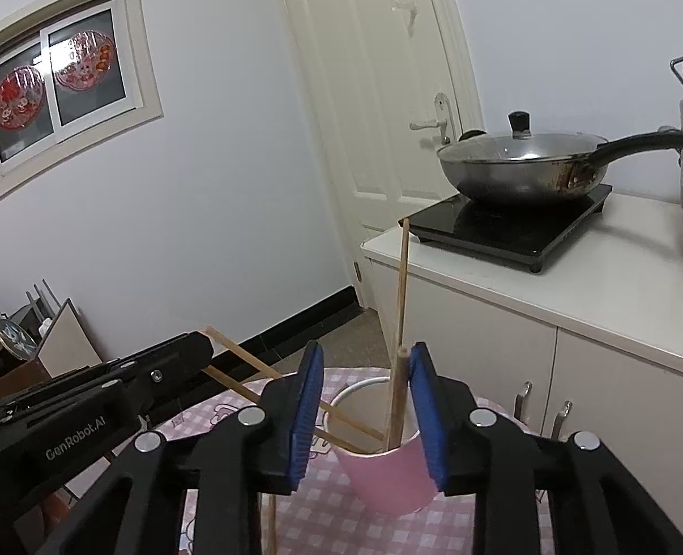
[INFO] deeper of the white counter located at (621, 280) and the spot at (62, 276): the spot at (62, 276)
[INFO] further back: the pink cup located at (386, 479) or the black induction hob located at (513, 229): the black induction hob
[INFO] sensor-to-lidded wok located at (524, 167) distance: 417 mm
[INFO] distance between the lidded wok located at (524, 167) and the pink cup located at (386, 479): 417 mm
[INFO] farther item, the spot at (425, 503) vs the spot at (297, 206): the spot at (297, 206)
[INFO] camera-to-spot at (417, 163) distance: 1117 mm
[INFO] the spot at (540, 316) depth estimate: 357 mm
